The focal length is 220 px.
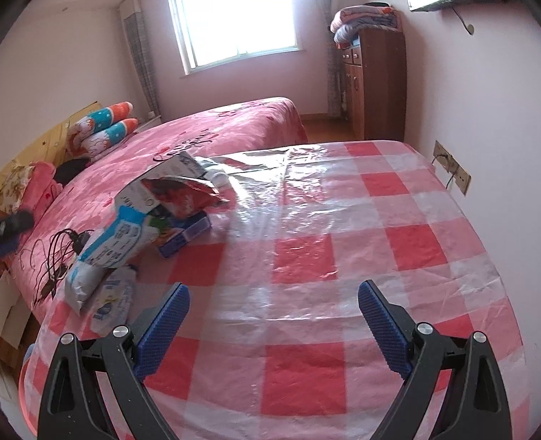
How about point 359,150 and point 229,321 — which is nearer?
point 229,321

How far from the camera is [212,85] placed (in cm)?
222.7

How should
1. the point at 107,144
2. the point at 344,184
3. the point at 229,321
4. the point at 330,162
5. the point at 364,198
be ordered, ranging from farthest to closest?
the point at 107,144, the point at 330,162, the point at 344,184, the point at 364,198, the point at 229,321

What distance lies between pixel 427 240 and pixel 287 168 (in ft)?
0.73

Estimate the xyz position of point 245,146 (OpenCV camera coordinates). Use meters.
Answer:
(-0.084, -0.251, 0.723)

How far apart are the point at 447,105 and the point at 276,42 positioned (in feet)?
6.71

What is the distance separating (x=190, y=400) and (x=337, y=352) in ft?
0.38

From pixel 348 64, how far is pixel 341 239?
1.86 metres

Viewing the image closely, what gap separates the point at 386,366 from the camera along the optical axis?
0.11m

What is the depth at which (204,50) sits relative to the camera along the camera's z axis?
2027 mm

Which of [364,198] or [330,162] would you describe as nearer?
[364,198]

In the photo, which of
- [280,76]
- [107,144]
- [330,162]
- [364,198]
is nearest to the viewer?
[364,198]

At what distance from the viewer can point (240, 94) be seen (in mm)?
2271

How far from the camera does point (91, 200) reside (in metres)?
0.75

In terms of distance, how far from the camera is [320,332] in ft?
0.47

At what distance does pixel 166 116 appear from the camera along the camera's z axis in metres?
2.53

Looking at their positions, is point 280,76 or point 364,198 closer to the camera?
point 364,198

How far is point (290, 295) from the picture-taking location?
0.17 m

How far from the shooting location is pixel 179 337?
0.16 m

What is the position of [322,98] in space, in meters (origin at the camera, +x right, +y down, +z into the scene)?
(0.578, -1.362, 2.153)

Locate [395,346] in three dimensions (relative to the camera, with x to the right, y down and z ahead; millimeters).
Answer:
(47, 48, 64)

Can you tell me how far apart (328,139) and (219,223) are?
1.78m

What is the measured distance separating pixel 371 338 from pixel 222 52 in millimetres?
2909
